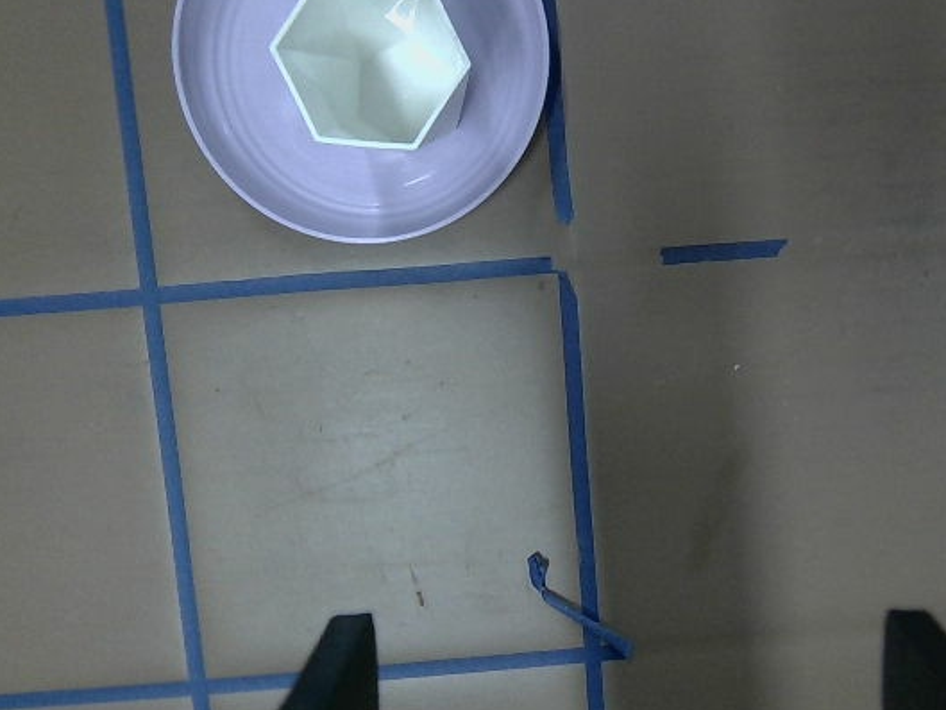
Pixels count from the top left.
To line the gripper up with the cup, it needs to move 12.2 cm to the left.
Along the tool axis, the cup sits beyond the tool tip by 31.7 cm.
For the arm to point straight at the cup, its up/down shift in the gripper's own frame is 17.3 cm up.
